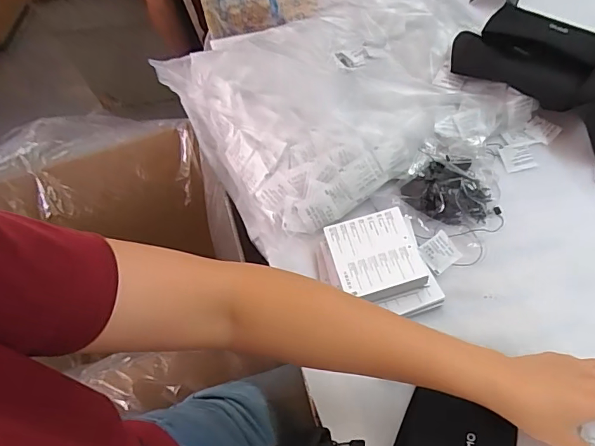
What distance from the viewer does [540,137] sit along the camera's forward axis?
582mm

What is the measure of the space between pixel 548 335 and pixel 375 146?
0.295 meters

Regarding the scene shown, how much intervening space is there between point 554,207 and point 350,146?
0.260 m

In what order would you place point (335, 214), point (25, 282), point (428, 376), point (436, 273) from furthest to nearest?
1. point (335, 214)
2. point (436, 273)
3. point (428, 376)
4. point (25, 282)

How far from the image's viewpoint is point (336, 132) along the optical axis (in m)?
0.561

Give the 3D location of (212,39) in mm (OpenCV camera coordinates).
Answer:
(-136, -311, 878)

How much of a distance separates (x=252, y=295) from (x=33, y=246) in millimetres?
128

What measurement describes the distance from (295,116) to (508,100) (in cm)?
28.0

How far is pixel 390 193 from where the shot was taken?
21.80 inches

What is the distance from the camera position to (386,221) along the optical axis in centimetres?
50.8

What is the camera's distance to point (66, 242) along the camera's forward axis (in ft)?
0.892

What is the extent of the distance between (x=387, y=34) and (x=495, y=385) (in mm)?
571

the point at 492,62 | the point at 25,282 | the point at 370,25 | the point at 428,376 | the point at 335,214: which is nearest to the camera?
the point at 25,282

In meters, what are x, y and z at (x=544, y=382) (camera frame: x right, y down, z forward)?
(0.191, 0.123, 0.308)

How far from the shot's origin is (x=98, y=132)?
3.620 ft

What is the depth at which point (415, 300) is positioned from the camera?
46.2 centimetres

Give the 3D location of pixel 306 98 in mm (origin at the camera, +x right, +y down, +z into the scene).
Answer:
(16, -150, 593)

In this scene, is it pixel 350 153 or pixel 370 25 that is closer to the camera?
pixel 350 153

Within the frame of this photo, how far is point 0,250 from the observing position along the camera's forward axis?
244mm

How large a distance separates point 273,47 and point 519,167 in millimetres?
378

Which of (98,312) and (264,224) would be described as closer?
(98,312)

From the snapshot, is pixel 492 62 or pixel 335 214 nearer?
pixel 335 214

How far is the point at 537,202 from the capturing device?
52.6 centimetres
